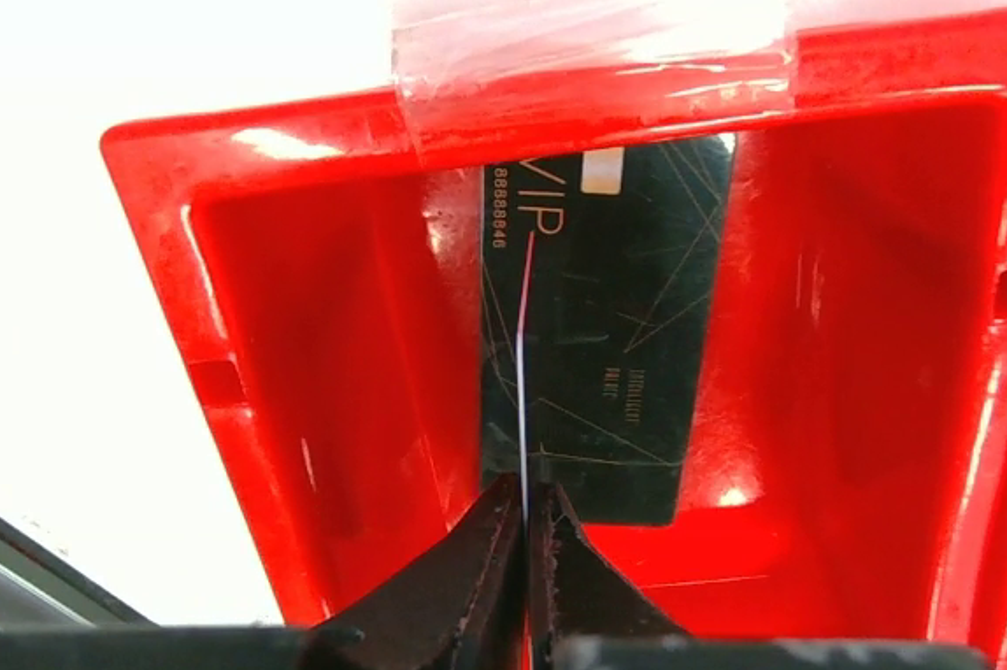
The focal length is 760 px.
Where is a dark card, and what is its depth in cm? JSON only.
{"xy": [623, 295], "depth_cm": 17.8}
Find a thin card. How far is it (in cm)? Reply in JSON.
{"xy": [516, 365], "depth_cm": 18.6}
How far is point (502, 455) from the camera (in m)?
0.199
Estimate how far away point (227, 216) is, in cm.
10.1
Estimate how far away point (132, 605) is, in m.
0.241
